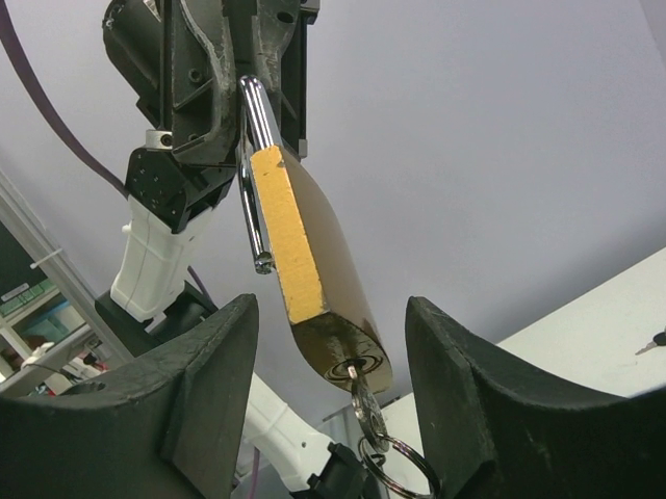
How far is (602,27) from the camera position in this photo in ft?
2.347

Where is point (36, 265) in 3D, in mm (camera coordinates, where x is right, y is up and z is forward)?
(-466, -25, 714)

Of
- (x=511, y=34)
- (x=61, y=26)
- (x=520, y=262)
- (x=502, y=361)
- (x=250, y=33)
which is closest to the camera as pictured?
(x=502, y=361)

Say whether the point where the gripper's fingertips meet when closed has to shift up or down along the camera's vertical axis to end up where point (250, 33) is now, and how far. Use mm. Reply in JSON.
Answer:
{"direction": "up", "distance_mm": 109}

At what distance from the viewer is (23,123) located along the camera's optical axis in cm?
68.7

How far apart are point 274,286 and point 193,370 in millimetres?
716

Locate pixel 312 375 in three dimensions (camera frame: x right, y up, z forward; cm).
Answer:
(-3.8, -23.9, 85.6)

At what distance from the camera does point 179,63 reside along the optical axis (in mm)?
211

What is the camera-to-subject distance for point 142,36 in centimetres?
28.5

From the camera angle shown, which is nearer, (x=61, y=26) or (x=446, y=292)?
(x=61, y=26)

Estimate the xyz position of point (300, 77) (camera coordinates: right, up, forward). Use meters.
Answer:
(-0.017, 0.089, 0.233)

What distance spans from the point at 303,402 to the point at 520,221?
1.729ft

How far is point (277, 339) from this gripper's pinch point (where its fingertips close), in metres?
0.699

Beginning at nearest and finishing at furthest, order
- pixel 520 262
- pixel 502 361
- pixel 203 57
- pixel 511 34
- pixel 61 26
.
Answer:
pixel 502 361 → pixel 203 57 → pixel 61 26 → pixel 511 34 → pixel 520 262

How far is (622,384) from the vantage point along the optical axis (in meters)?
0.595

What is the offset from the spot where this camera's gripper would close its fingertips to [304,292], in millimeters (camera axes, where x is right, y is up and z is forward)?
(-5, 9, -59)

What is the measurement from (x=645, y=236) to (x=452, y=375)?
92.7 cm

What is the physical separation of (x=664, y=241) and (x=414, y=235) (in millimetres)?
482

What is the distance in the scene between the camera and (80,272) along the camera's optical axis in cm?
75.8

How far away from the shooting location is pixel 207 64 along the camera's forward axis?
211 millimetres

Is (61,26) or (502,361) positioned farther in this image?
(61,26)

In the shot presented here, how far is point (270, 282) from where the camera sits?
31.13 inches

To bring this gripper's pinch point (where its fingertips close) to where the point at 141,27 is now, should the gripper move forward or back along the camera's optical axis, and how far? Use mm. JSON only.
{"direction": "forward", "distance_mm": 134}

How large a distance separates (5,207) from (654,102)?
106.8 centimetres

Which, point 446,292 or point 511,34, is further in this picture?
point 446,292

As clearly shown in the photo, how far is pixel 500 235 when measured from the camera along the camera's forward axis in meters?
0.801

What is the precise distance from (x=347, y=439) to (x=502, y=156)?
564 millimetres
